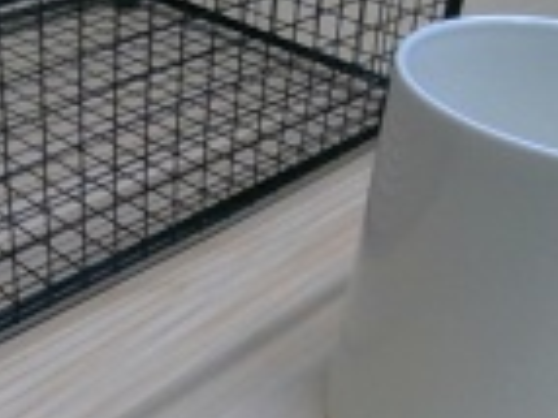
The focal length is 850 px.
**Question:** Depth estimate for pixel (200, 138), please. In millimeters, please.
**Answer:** 359 mm.

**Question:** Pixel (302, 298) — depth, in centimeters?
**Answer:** 28.1 cm.

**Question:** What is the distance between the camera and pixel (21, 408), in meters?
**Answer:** 0.220 m.

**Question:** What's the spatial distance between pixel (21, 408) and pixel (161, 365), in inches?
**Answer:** 1.7 in.

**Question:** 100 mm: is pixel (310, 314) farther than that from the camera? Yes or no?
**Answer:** Yes.

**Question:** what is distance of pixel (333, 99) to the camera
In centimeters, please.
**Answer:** 40.8 cm.

